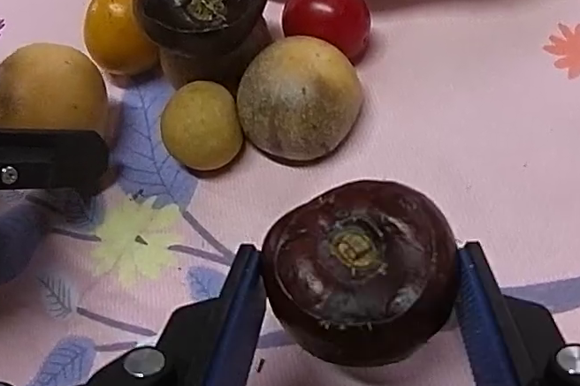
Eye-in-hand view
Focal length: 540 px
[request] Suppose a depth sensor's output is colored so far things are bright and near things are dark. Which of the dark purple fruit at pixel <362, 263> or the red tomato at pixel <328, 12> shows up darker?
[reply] the dark purple fruit
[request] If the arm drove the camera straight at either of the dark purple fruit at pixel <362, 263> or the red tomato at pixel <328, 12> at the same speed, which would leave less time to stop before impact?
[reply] the dark purple fruit
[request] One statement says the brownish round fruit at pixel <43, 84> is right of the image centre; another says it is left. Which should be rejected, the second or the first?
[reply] the first
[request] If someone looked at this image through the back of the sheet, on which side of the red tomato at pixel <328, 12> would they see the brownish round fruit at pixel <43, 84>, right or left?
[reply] right
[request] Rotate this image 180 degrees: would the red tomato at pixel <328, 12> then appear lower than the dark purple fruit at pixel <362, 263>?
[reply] yes
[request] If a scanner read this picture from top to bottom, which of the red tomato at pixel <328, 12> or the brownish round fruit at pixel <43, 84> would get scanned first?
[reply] the red tomato
